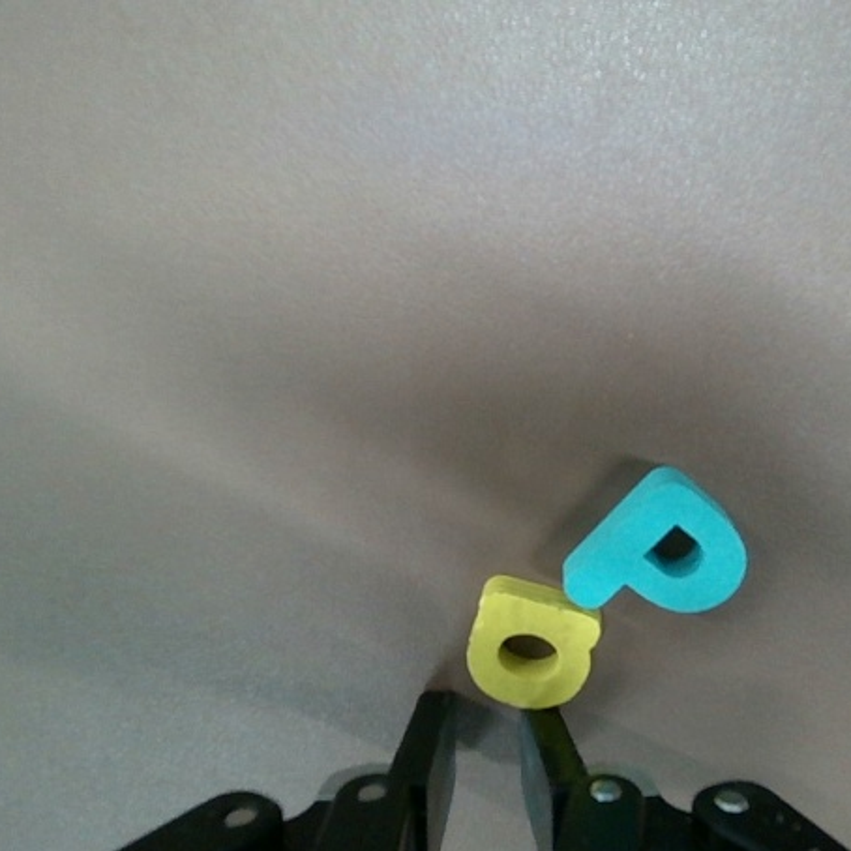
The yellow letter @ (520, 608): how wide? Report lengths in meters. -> 0.02 m
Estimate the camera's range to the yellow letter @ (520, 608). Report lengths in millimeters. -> 134 mm
